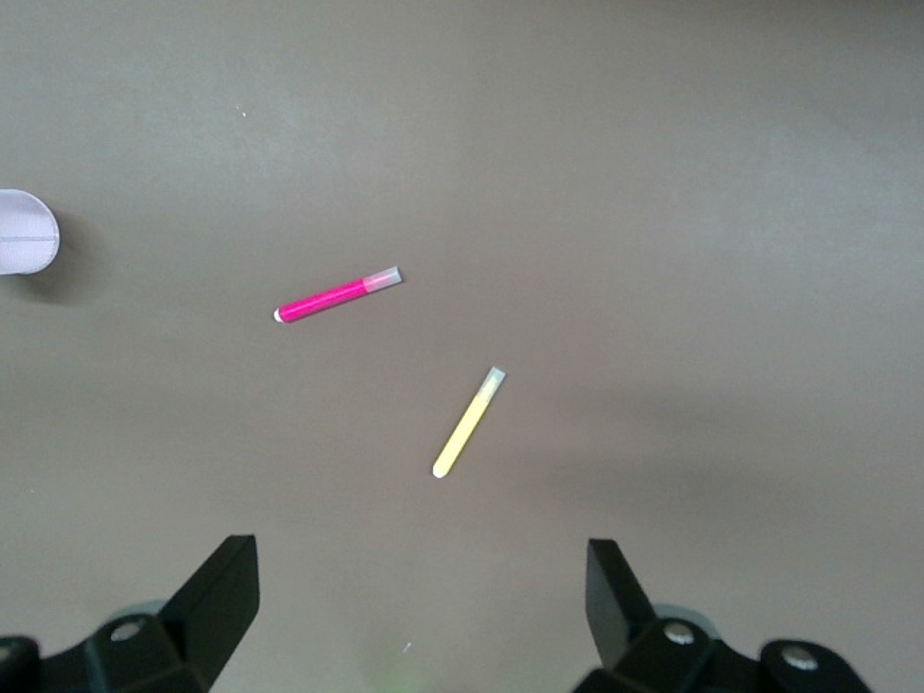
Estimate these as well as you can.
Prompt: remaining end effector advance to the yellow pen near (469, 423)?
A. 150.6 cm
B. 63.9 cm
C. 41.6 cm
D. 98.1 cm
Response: C.

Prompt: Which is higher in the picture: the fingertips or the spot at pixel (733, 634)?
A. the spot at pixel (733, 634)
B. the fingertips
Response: B.

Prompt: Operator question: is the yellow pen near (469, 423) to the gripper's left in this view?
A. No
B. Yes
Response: A.

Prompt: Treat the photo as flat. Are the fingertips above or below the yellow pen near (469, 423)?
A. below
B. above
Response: A.

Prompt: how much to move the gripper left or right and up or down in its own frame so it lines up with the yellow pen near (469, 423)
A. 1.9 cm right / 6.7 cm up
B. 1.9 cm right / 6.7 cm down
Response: B.

